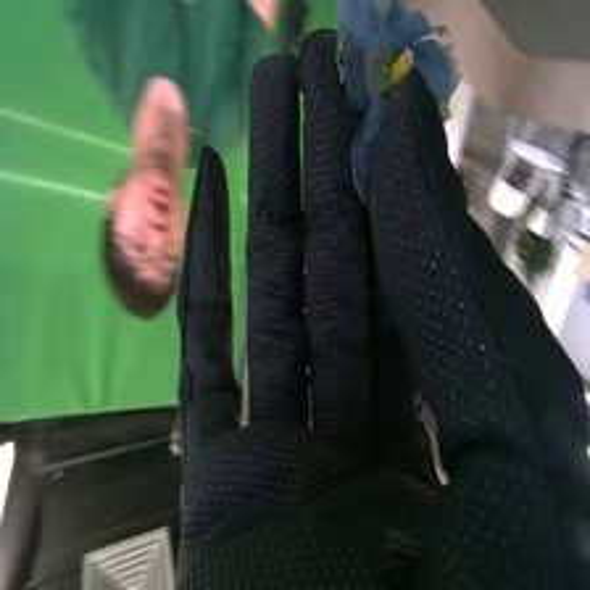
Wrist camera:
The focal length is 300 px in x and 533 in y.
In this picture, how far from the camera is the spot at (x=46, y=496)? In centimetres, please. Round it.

The depth is 226 centimetres.

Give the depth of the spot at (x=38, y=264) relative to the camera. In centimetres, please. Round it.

About 104 centimetres.

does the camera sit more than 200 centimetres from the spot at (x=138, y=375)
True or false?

false

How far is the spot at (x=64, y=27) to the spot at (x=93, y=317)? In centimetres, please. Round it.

The distance is about 58 centimetres.

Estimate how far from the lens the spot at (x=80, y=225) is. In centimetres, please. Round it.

107 centimetres.

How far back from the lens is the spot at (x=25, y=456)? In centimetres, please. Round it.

Roughly 235 centimetres from the viewpoint.

